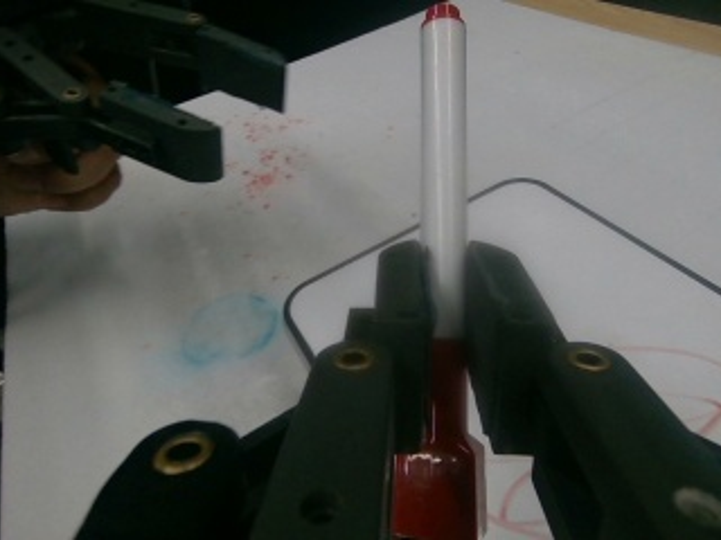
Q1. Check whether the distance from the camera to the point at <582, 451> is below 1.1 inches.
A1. no

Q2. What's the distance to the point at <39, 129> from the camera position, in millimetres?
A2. 165 millimetres

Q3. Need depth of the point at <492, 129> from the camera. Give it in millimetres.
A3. 327 millimetres

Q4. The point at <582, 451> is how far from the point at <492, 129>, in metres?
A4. 0.30 metres

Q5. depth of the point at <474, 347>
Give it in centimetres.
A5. 8 centimetres

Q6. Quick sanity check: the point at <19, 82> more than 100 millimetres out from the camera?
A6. yes

